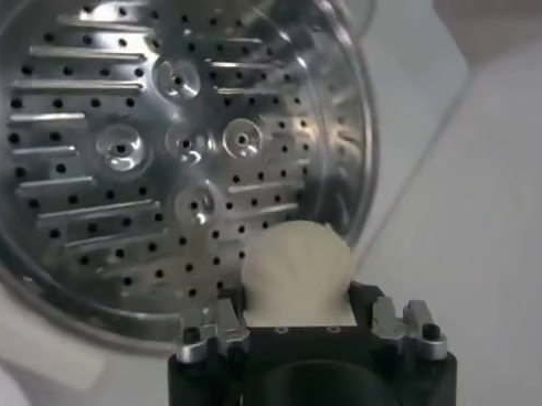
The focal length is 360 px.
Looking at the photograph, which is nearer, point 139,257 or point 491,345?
point 139,257

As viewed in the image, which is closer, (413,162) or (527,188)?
(527,188)

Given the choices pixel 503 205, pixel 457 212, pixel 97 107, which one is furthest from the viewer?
pixel 457 212

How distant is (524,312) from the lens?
374mm

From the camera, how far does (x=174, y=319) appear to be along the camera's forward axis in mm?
293

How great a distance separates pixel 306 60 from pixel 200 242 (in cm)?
19.1

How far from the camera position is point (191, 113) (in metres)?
0.309

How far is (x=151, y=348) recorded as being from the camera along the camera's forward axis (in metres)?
0.228

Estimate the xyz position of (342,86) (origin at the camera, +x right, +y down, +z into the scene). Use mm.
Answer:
(64, -104, 325)

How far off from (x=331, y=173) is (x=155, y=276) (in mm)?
184

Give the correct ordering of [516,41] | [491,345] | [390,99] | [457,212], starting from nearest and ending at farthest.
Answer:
[491,345]
[457,212]
[390,99]
[516,41]

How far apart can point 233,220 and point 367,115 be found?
0.150 metres

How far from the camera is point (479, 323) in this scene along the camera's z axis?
398 mm

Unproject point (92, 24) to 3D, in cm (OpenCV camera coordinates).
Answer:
(-13.3, -13.3, 27.6)

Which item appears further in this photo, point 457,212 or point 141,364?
point 457,212

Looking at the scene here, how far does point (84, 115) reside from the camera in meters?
0.273

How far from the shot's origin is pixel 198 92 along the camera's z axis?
0.312m

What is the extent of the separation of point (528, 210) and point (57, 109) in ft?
1.686

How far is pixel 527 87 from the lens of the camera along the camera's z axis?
1.903ft

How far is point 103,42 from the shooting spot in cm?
28.0

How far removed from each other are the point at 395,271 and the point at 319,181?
0.252m

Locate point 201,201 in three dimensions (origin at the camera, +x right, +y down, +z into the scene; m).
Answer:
(-0.059, -0.001, 0.314)

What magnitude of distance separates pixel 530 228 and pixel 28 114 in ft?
1.698
